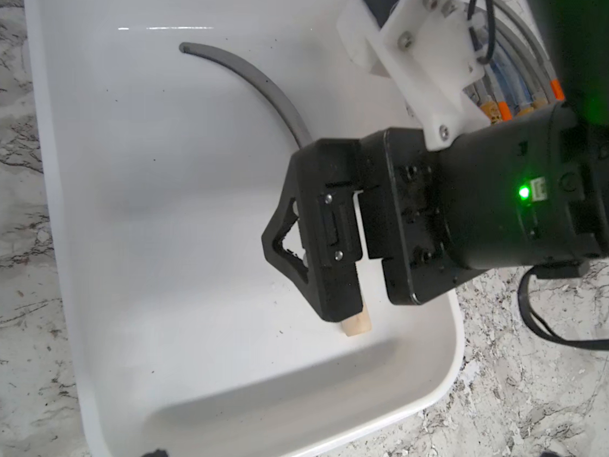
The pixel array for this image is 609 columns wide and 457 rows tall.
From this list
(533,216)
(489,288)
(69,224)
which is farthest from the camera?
(489,288)

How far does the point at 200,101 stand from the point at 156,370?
0.694 feet

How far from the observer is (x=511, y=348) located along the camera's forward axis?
13.88 inches

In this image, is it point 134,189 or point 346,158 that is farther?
point 134,189

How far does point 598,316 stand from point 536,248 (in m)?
0.373

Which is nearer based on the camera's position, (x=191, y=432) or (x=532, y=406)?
(x=191, y=432)

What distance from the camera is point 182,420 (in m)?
0.268

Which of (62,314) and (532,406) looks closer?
(62,314)

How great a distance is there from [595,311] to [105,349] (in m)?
0.496

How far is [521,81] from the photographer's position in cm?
44.9

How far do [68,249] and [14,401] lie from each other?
0.400 ft

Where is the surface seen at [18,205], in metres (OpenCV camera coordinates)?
(-0.203, -0.014, 0.288)

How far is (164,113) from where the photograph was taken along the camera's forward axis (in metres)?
0.327

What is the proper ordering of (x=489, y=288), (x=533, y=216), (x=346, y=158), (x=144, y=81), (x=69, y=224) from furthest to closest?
(x=489, y=288) > (x=144, y=81) > (x=69, y=224) > (x=346, y=158) > (x=533, y=216)

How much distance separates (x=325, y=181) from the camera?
15.2 cm

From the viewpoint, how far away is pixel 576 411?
0.349m

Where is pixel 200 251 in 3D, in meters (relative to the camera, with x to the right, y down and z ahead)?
(-0.081, 0.019, 0.304)

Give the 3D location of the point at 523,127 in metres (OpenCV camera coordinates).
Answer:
(0.083, -0.035, 0.133)

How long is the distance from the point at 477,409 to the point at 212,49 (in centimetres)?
40.0

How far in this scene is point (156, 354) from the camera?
27.7 cm

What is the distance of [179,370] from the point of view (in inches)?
10.90

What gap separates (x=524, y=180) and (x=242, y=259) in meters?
0.226

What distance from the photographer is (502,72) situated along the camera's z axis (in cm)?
44.4
